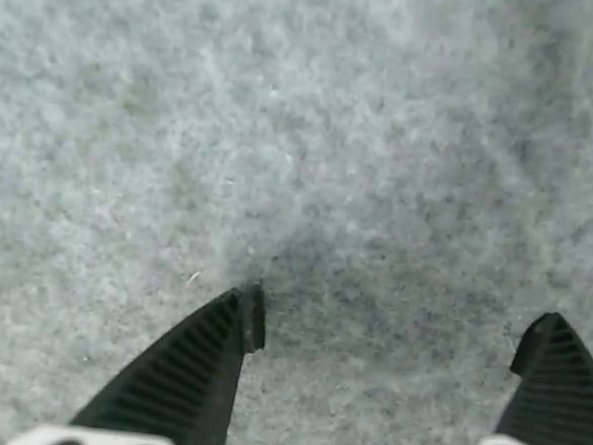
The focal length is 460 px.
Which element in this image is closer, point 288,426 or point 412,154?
point 412,154

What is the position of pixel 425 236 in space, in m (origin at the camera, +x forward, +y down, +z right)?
(0.120, 0.004, 0.034)

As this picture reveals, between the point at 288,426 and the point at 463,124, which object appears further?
the point at 288,426

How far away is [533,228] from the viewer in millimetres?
122

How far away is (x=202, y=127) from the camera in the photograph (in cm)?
10.8

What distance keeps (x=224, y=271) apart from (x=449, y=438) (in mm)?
87

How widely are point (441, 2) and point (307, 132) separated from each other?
4.2cm

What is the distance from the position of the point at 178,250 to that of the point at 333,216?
40 millimetres

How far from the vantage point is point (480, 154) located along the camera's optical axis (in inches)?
4.51

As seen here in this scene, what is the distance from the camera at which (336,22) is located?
103 millimetres

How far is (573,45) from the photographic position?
10.8 centimetres

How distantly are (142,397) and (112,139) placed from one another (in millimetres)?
58

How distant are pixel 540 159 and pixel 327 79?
0.06 meters

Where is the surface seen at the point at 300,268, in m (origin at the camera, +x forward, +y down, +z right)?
(0.120, 0.012, 0.001)

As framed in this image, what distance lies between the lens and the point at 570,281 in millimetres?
127

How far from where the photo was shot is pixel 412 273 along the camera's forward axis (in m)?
0.12

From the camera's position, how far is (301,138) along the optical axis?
110mm

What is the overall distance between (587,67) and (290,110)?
7.3cm

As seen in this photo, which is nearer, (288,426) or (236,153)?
(236,153)

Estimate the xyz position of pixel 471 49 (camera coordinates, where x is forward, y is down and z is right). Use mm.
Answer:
(107, -41, 41)

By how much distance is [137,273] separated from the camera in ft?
0.39
